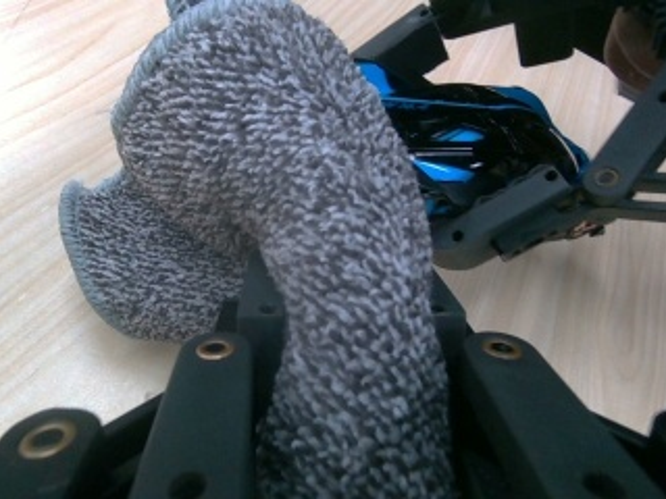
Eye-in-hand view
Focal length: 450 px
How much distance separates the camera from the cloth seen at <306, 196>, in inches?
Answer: 3.2in
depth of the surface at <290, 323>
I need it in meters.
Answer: 0.077m
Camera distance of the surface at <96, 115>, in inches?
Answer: 7.7in
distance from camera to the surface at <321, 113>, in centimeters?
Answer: 8.7cm
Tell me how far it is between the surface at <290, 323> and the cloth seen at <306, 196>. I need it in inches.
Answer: 0.9in
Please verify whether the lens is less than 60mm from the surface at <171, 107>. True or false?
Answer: false
